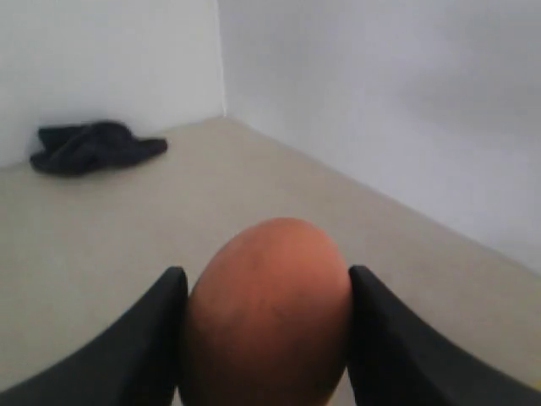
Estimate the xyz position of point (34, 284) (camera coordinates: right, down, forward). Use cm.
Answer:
(-24.6, 10.4, 44.0)

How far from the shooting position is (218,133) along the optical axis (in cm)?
84.4

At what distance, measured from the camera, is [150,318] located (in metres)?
0.088

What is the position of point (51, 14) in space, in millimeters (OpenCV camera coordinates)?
(-316, -248, 611)

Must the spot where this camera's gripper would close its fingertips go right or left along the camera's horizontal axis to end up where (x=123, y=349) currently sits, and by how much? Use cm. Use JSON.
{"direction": "left", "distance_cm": 2.6}

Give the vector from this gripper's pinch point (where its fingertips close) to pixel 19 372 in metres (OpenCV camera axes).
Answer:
(-0.205, 0.122, 0.224)

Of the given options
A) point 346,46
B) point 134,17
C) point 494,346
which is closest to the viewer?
point 494,346

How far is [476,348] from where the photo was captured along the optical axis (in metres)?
0.371

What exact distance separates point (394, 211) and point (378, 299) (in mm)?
500

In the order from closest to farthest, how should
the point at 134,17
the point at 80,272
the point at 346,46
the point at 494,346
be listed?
the point at 494,346
the point at 80,272
the point at 346,46
the point at 134,17

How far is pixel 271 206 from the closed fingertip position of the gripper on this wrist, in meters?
0.467

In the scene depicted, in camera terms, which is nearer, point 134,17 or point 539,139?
point 539,139

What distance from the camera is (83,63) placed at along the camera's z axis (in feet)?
2.178

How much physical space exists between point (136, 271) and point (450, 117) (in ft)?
1.261

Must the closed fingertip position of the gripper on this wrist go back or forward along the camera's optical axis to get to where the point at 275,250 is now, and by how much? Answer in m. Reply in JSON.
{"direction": "back", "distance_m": 0.022}

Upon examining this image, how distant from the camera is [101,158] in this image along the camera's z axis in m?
0.659

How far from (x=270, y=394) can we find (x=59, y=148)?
666mm

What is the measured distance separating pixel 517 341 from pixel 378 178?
26.1 centimetres

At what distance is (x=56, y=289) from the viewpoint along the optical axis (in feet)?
1.424

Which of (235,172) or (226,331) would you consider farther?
(235,172)

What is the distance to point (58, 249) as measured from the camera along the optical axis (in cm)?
49.4

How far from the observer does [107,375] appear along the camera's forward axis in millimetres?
69

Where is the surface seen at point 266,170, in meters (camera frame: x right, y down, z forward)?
(-0.004, -0.025, 0.692)

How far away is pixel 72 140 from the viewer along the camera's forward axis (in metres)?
0.657

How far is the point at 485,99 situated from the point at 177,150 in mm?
512

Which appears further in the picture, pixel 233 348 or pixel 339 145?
pixel 339 145

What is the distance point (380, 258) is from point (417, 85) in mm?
204
